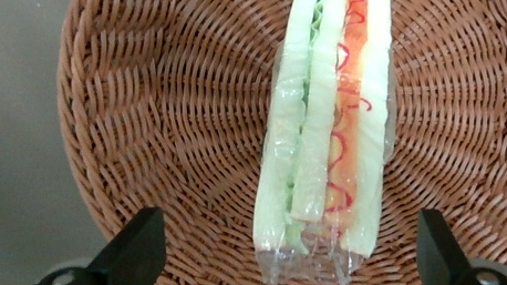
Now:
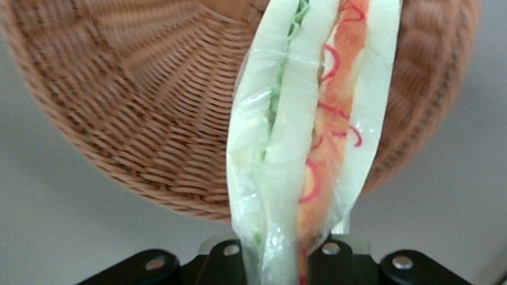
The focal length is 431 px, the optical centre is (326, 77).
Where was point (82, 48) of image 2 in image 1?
[139, 126]
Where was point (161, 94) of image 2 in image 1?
[216, 188]
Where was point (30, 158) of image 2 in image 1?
[21, 237]
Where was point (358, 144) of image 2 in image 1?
moved
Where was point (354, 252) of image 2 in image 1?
on the gripper
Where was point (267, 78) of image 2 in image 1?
moved
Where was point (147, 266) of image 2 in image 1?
on the gripper
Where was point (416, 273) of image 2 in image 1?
on the gripper
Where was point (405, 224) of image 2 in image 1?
out of view
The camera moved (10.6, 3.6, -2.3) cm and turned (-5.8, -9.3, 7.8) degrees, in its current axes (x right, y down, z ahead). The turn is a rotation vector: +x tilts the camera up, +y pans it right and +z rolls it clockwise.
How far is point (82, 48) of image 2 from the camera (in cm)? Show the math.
Same point in image 1: (139, 126)
Lens distortion: small
With the camera's turn undone = (139, 126) rotated by (5.8, 9.3, -7.8) degrees = (223, 100)
Disparity in x = 223 - 82 = 141 px
Pixels from centre = 223 - 326 = -103 px
Depth = (focal length · move right - pixels from centre · move ahead) / disparity = (431 · 10.6 - (-103) · (-2.3)) / 141 = (4568.6 - 236.9) / 141 = 4331.7 / 141 = 30.7 cm
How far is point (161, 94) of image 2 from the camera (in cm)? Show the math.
Same point in image 1: (216, 188)
Lens distortion: small
With the camera's turn undone = (216, 188) rotated by (5.8, 9.3, -7.8) degrees = (302, 149)
Disparity in x = 302 - 161 = 141 px
Pixels from centre = 302 - 326 = -24 px
Depth = (focal length · move right - pixels from centre · move ahead) / disparity = (431 · 10.6 - (-24) · (-2.3)) / 141 = (4568.6 - 55.2) / 141 = 4513.4 / 141 = 32.0 cm
